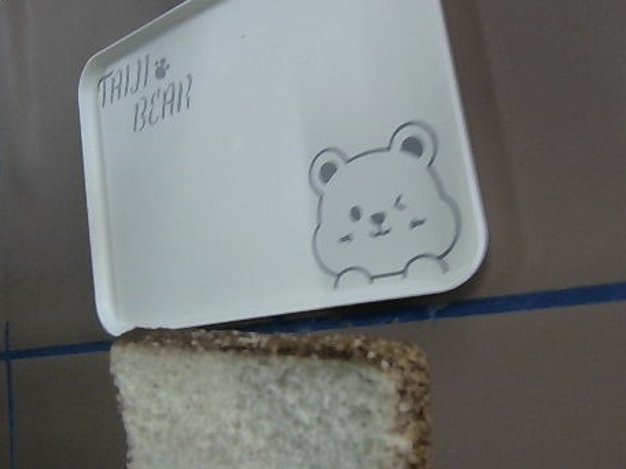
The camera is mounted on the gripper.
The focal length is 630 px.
Prompt: What's the depth of point column 161, row 188 in this frame?
Response: Close to 0.547 m.

Prompt: Verify: point column 225, row 76 has smaller depth from the camera than point column 486, row 313. Reply YES or NO.
Response: NO

Prompt: Distance of point column 220, row 450 relative to point column 225, row 76?
Response: I'd say 0.397 m.

Prompt: I'd like to know which is nearer the camera: point column 121, row 253 or point column 220, row 450.
Response: It's point column 220, row 450.

